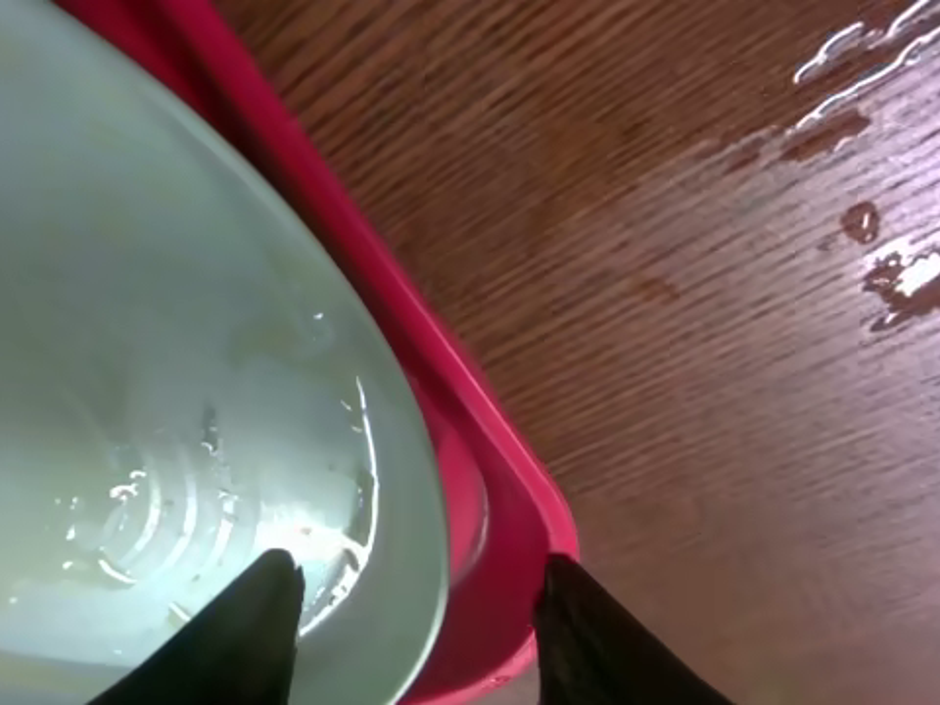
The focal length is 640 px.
Which side edge, right or left, could the mint plate @ <26, 353> reach with the shorter sideways trip?
[1] left
[2] right
=> [1] left
Suppose the picture is rotated 270 degrees counterclockwise. Is the mint plate @ <26, 353> then in the bottom or top half?
[1] bottom
[2] top
=> [2] top
